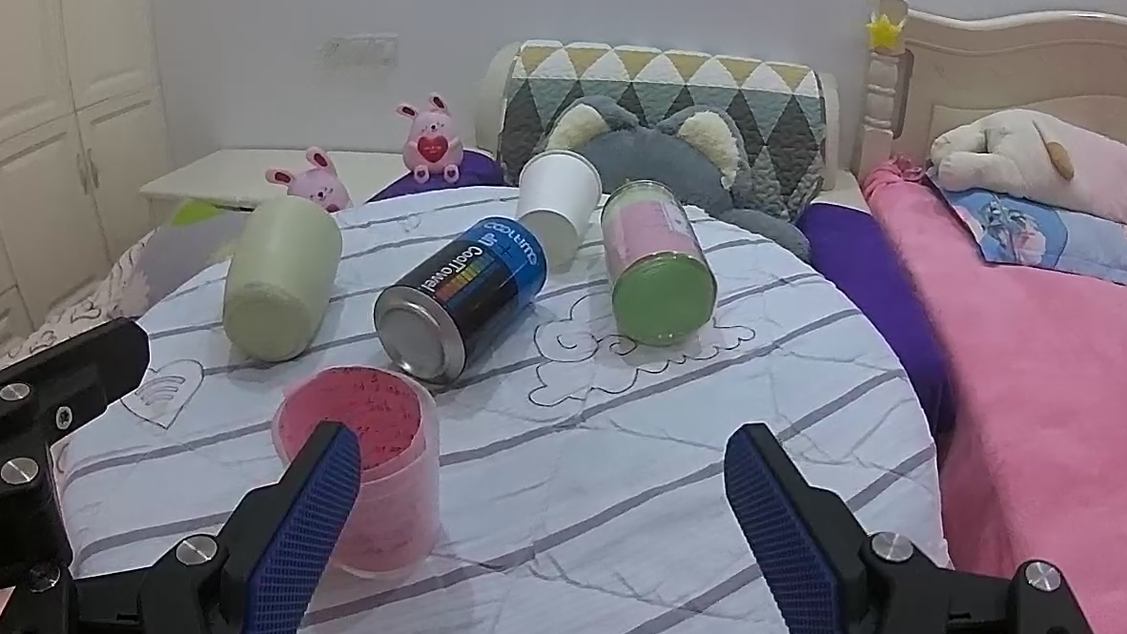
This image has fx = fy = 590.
Q1. If the green lid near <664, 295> tows the pink translucent cup near <394, 523> behind it, which way is the pair heading in the image, left or right?
A1. right

Q2. Nudging the pink translucent cup near <394, 523> so it sits nearer the image's vertical centre line means moving it which way, right or left?
A2. right

